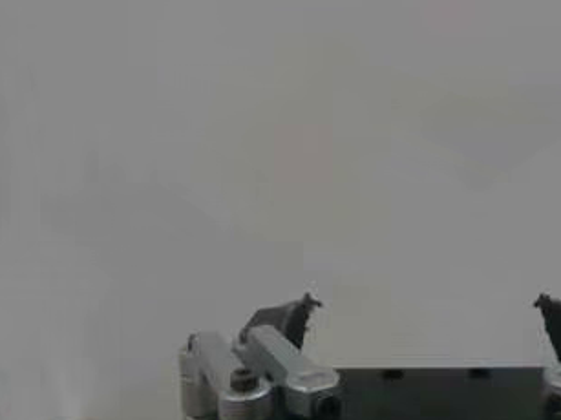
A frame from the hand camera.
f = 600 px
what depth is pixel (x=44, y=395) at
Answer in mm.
Roughly 726 mm.

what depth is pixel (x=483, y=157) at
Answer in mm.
Roughly 617 mm.

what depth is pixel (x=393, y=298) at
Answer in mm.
Roughly 650 mm.

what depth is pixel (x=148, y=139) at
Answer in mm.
Roughly 670 mm.

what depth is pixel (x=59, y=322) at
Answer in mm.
Roughly 712 mm.

